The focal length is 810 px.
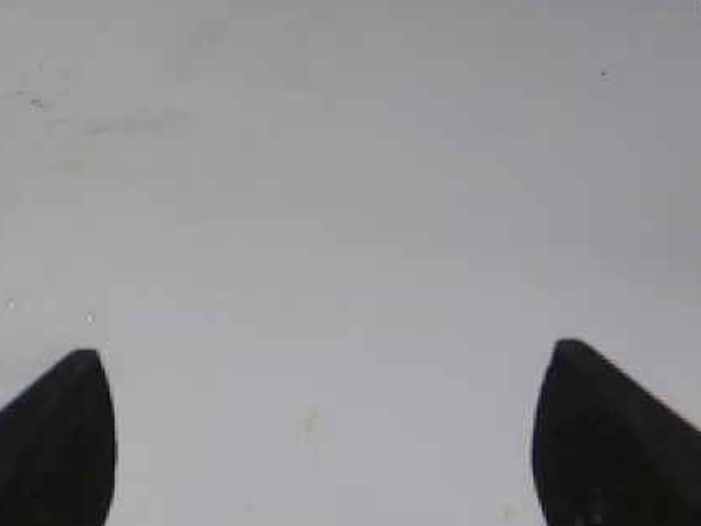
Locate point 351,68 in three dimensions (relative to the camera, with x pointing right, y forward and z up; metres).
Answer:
(0.000, 0.471, 0.113)

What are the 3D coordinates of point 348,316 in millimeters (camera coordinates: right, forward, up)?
(-1, 372, -24)

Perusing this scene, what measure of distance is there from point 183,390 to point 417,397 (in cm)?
9.9

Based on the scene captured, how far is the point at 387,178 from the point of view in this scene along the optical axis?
1.391ft

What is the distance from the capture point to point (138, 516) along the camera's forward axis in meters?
0.31

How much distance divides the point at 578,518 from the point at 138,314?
0.28 metres

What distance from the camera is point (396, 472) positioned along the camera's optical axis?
13.08 inches

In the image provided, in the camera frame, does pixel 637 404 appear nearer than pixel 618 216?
Yes

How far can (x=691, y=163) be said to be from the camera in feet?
1.49

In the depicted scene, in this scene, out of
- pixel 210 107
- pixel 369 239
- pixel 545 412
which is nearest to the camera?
pixel 545 412

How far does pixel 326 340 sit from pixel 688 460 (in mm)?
280

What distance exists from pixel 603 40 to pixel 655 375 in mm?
237

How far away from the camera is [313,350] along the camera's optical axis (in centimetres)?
36.0

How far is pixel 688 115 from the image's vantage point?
18.82 inches

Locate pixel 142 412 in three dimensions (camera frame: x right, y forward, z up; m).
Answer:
(-0.085, 0.335, -0.061)

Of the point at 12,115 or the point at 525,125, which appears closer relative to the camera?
the point at 12,115

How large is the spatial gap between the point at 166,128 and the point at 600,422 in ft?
1.19

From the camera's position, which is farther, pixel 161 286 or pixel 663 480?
pixel 161 286

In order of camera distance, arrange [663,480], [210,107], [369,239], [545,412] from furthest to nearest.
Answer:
[210,107] > [369,239] > [545,412] > [663,480]

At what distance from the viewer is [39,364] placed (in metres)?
0.34

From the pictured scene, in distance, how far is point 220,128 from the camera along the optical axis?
0.43 m

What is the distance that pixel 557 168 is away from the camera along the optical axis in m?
0.44
